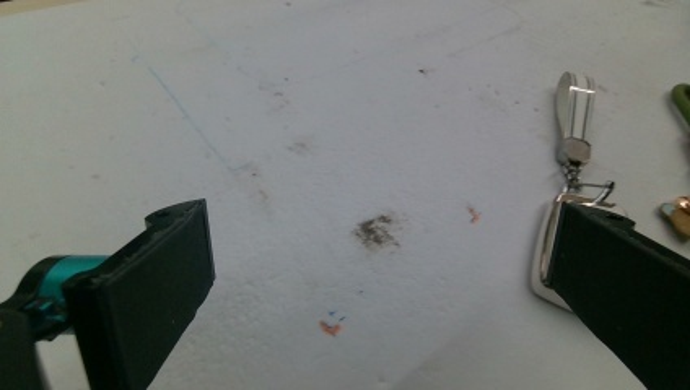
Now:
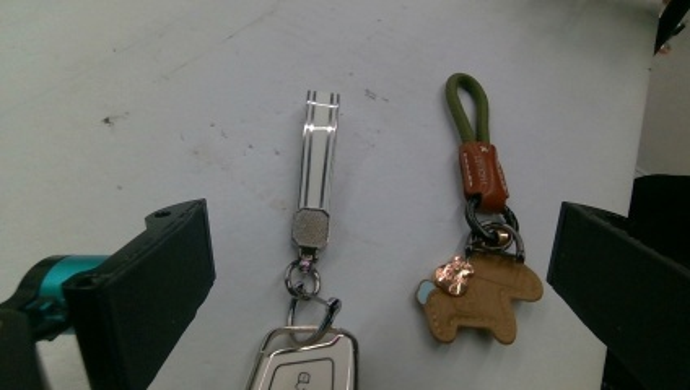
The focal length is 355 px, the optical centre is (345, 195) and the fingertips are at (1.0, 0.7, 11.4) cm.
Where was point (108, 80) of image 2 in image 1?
[417, 50]
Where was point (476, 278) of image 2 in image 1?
out of view
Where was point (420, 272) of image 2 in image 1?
[660, 199]
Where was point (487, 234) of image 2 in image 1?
out of view
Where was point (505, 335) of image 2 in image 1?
out of view
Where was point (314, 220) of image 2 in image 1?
[579, 145]
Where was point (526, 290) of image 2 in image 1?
out of view
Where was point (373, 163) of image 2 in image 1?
[611, 129]
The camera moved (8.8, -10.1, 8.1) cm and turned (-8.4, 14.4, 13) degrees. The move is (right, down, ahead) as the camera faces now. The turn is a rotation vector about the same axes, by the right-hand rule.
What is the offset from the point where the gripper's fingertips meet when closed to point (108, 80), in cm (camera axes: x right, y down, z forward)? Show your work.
Same point in image 1: (417, 50)
Lens distortion: small
With the camera's turn undone = (417, 50) rotated by (8.4, -14.4, -13) degrees = (287, -17)
Parallax in x = 287 − 108 = 179 px
Pixels from centre = 287 − 345 = -58 px
Depth = (focal length × move right − pixels from centre × move ahead) / parallax = (355 × 8.8 − (-58) × 8.1) / 179 = (3124 − (-469.8)) / 179 = 3593.8 / 179 = 20.1 cm
Right of the camera ≈ -13.6 cm
Down from the camera ≈ -6.6 cm
Offset = (right, down, depth) − fingertips = (-13.6, -6.6, 20.1) − (1.0, 0.7, 11.4) = (-14.6, -7.3, 8.7) cm
Is that point where the fingertips would close? no
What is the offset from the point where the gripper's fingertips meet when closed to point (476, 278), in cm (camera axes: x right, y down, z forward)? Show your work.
Same point in image 1: out of view, so can't triangulate
Depth ≈ 15.6 cm
Right of the camera = (x − centre x) × depth / focal length = (476 − 345) × 15.6 / 355 = 5.8 cm
Down from the camera = (y − centre y) × depth / focal length = (278 − 195) × 15.6 / 355 = 3.6 cm
Offset = (right, down, depth) − fingertips = (5.8, 3.6, 15.6) − (1.0, 0.7, 11.4) = (4.8, 2.9, 4.2) cm
Is that point where the fingertips would close? no
